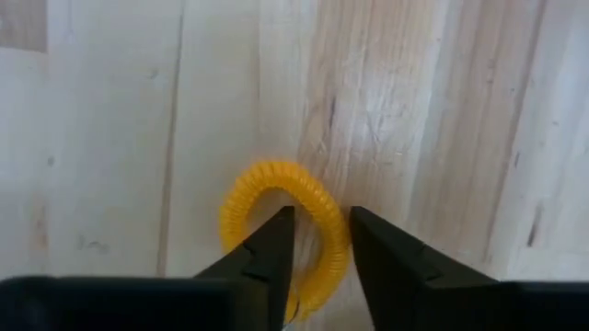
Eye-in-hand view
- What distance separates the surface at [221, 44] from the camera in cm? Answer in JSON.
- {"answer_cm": 9.6}
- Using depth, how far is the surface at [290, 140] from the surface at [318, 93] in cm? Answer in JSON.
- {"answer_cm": 1.8}
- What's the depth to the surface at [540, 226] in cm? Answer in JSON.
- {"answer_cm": 11.0}
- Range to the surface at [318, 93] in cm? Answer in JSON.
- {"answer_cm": 10.0}
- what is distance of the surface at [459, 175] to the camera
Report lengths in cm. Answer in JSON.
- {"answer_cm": 10.6}
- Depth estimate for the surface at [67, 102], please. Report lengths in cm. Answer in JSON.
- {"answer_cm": 9.7}
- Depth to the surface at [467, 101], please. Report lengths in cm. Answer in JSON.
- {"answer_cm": 10.2}
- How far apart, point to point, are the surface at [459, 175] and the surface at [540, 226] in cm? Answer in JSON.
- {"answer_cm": 3.8}
